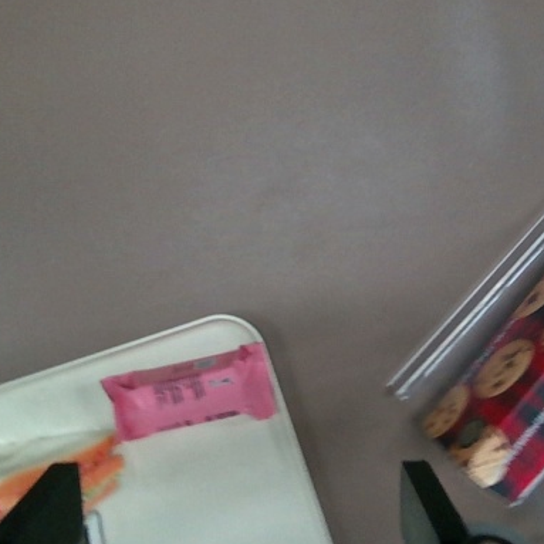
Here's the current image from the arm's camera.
Operator: how far up or down should you move the gripper, in its own frame, to line up on the tray seen at <215, 530>? A rough figure will do.
Robot: Down 18 cm.
Operator: The tray seen at <215, 530> on the left side of the tool?
Robot: Yes.
Operator: Along the gripper's forward direction, how far do the fingertips have left to the tray seen at <215, 530>? A rough figure will do.
Robot: 26 cm.
